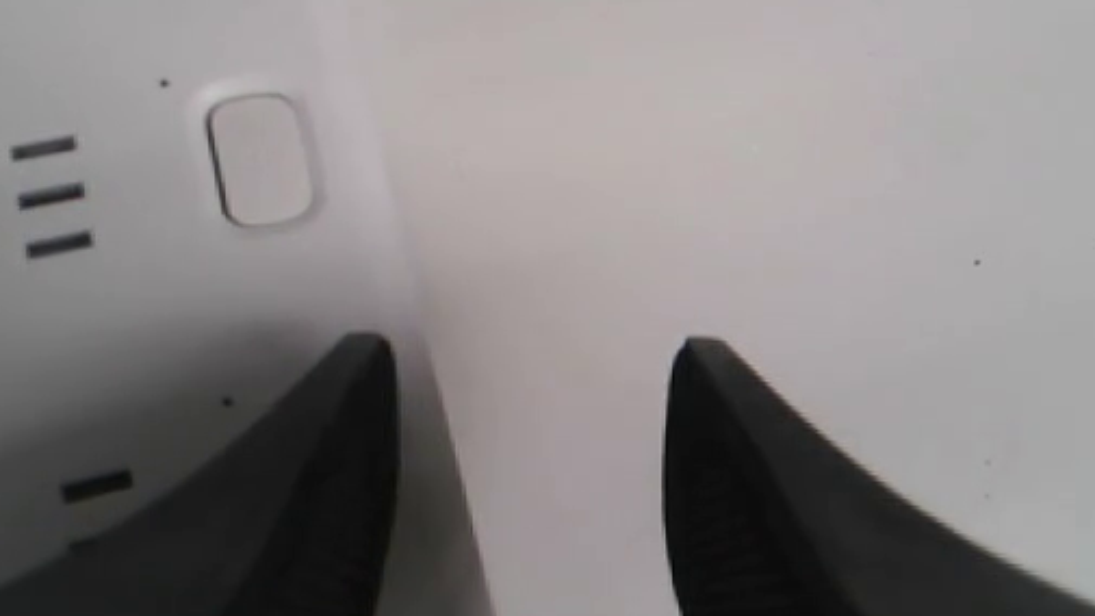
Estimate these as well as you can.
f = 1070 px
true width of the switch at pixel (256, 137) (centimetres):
1.2
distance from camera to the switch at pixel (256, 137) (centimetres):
14.2
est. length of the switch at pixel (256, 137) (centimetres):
1.8
